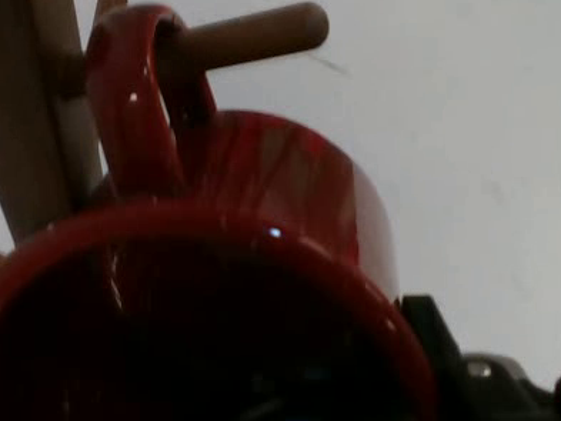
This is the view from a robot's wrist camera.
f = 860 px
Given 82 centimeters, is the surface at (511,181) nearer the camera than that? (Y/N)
Y
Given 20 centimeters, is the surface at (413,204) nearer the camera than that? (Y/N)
N
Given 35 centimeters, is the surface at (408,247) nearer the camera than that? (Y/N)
N
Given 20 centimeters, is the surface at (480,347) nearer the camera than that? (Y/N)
N
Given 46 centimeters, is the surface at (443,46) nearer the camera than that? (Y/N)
N
